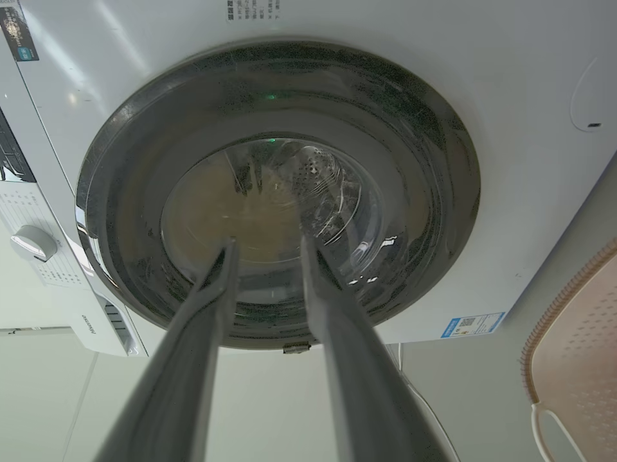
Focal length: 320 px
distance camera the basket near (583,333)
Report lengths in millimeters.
I'd estimate 442 mm.

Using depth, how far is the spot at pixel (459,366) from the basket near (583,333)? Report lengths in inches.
Best guess: 20.0 in.

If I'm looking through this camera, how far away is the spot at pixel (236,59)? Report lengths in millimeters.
267 mm, roughly.

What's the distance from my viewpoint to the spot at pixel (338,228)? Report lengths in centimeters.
I'd estimate 50.5 cm.

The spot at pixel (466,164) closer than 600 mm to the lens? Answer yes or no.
Yes.

